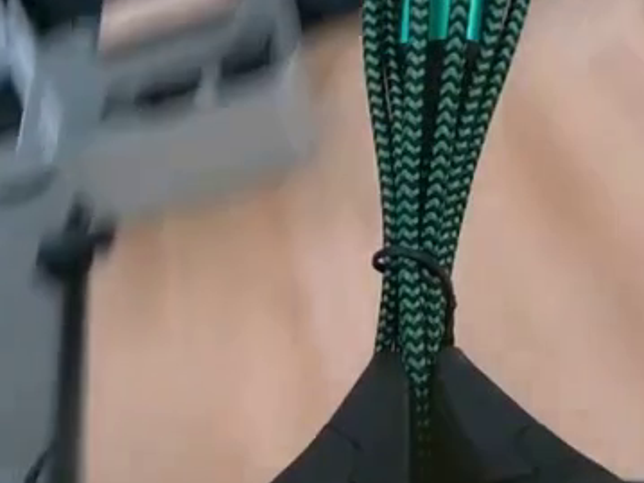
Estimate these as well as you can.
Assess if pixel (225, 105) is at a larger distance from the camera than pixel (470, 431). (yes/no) yes
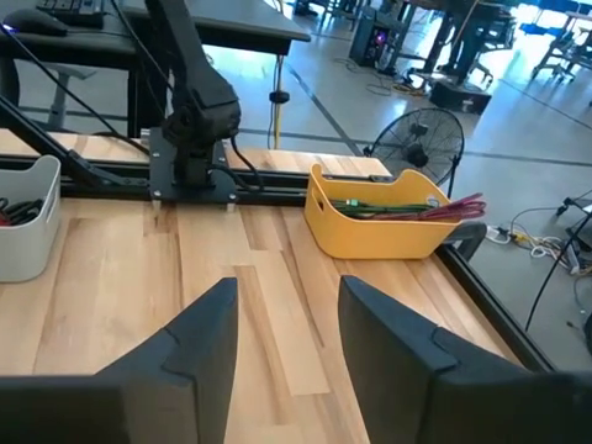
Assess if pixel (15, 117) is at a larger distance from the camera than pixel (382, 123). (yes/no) no
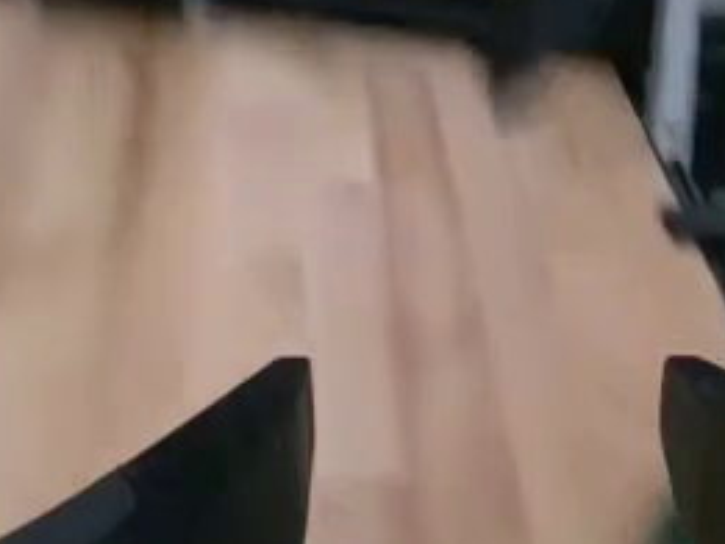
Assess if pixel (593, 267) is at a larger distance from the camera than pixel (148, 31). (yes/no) no
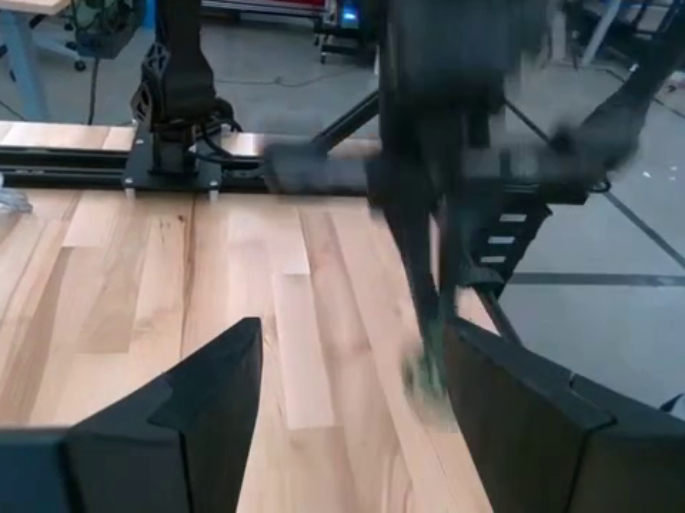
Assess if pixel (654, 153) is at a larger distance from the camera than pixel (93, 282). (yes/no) yes
